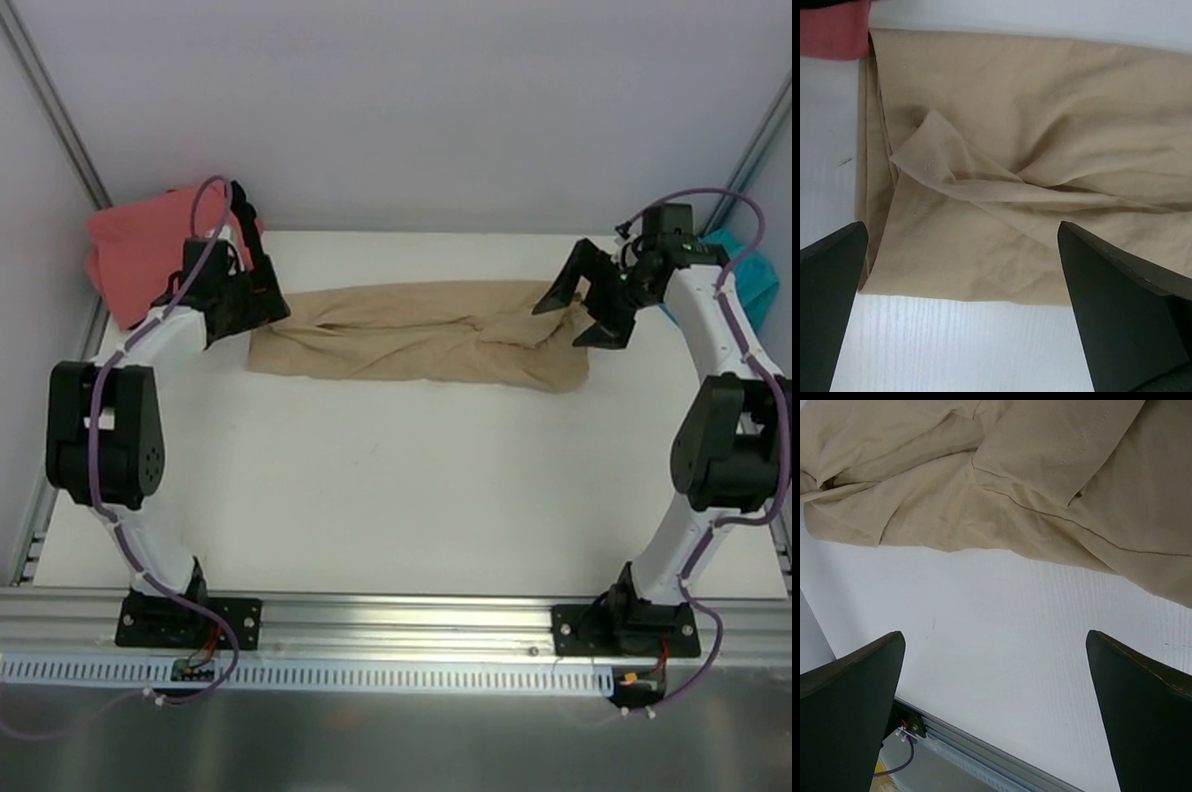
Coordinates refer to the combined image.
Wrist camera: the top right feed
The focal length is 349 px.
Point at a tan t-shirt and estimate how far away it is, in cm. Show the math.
Location: (1050, 141)
Edges: (1048, 304), (1058, 38)
Size in pixels = √((1058 − 1048)² + (304 − 38)²) = 266 px
Actual size ≈ 18.0 cm
Depth = focal length × actual size / size in pixels = 349 × 18.0 / 266 = 23.6 cm
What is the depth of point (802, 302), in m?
0.093
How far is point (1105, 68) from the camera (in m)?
0.239
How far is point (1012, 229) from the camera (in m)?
0.221
